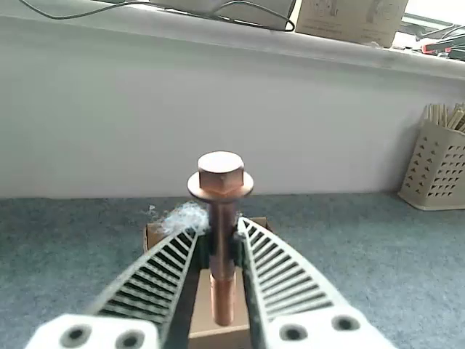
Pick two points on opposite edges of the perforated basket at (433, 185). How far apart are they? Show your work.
True size ~ 15.7 cm
Edges: (428, 209), (455, 131)
Apparent size = sqrt((455 - 428)**2 + (209 - 131)**2) = 83 px
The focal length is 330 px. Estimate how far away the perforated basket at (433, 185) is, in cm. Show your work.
Distance from the camera = focal length * true size / apparent size = 330 * 15.7 / 83 = 62.4 cm
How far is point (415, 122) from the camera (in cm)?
62.1
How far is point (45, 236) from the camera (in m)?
0.407
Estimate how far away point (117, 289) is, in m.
0.090
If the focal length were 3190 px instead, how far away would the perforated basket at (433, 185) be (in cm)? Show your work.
Distance from the camera = focal length * true size / apparent size = 3190 * 15.7 / 83 = 603.4 cm
